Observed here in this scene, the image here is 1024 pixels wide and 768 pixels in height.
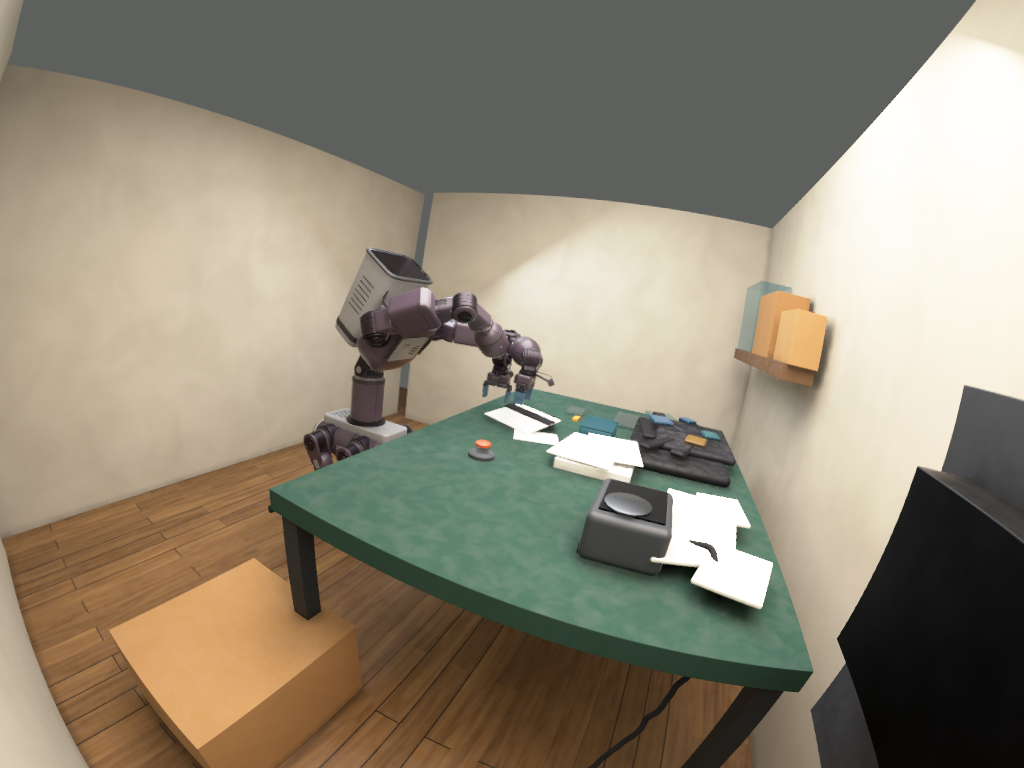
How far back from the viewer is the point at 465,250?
3.585 metres

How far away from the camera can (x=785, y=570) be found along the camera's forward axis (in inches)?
51.11

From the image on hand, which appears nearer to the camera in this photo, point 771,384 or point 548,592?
point 548,592

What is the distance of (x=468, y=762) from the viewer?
2.841 ft

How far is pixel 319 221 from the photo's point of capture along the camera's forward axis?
2.656 m

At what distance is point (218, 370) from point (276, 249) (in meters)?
0.874

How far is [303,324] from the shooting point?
9.086 ft

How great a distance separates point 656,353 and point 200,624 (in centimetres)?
318.0

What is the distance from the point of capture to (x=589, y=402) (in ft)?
8.134

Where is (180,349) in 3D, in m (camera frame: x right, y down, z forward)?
(-1.894, -0.197, 1.868)

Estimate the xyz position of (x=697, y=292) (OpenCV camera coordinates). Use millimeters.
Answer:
(1415, -698, 2933)

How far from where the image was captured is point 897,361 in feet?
2.722

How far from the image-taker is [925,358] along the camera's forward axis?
685mm

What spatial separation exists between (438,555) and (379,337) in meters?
1.001

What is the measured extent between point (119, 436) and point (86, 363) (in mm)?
450

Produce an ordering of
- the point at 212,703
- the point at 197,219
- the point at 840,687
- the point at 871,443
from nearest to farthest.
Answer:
1. the point at 840,687
2. the point at 212,703
3. the point at 871,443
4. the point at 197,219

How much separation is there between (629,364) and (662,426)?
142.1 centimetres

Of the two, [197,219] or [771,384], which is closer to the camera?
[197,219]

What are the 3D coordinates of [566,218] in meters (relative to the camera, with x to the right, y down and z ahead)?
(0.445, -1.351, 3.224)

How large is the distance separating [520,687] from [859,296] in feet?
6.048

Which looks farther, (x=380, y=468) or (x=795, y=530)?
(x=795, y=530)

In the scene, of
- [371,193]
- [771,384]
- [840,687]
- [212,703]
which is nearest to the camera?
[840,687]

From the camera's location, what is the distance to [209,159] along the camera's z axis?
5.578ft
